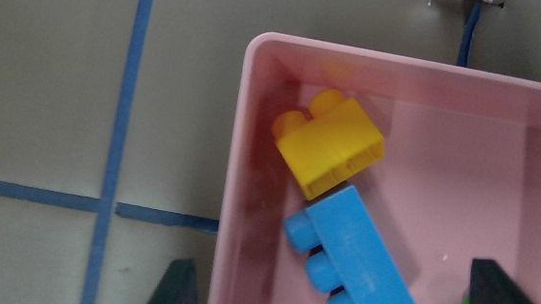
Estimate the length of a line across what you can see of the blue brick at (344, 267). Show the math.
Actual size: about 5.5 cm
Edge pixels: (312, 284), (384, 246)
Size in the image = sqrt((384 - 312)^2 + (284 - 246)^2) = 81 px
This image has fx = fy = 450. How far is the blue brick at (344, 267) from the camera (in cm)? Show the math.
Depth = focal length * actual size / size in the image = 450 * 5.5 / 81 = 30.6 cm
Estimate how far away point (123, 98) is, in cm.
33.2
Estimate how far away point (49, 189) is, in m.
0.324
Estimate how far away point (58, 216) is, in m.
0.323
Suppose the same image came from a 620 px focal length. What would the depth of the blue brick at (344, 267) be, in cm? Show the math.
Depth = focal length * actual size / size in the image = 620 * 5.5 / 81 = 42.1 cm
